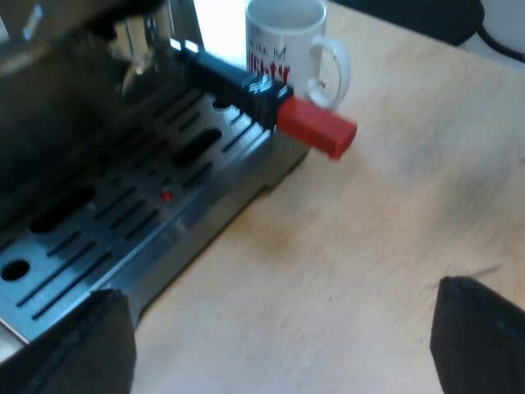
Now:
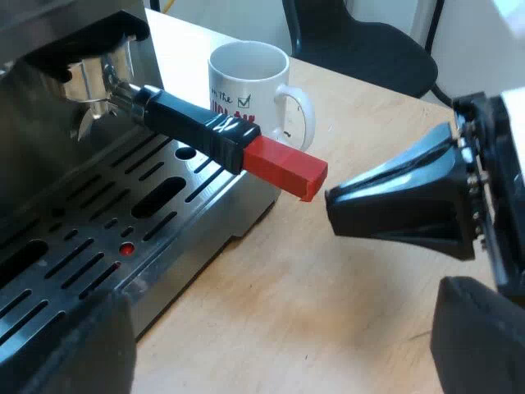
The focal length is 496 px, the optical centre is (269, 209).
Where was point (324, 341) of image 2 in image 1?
[347, 285]
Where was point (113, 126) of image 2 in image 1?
[155, 80]
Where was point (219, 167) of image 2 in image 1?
[253, 119]
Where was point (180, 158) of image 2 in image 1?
[217, 110]
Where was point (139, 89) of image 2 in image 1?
[179, 48]
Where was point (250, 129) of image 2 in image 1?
[283, 90]
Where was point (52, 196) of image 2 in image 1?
[99, 144]
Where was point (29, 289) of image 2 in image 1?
[79, 229]
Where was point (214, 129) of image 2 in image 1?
[250, 90]
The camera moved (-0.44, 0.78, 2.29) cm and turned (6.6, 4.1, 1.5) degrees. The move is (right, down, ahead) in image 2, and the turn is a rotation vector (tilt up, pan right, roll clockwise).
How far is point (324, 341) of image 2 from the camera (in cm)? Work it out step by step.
Same point in image 1: (347, 285)
Lens distortion: small
Corrected for the turn = (347, 285) rotated by (-6.6, -4.1, -1.5) degrees = (315, 342)
Parallax in x = 315 - 324 = -9 px, too small to triangulate
Depth ~ 37.7 cm
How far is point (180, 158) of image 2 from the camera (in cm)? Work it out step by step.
Same point in image 1: (217, 110)
Lens distortion: small
Corrected for the turn = (217, 110) rotated by (-6.6, -4.1, -1.5) degrees = (180, 169)
Parallax in y = 169 - 158 = 11 px
Pixels from centre = 169 - 209 = -40 px
Depth = (focal length * move down - pixels from centre * move ahead) / parallax = (496 * 0.78 - (-40) * 2.29) / 11 = (386.88 - (-91.6)) / 11 = 478.48 / 11 = 43.5 cm
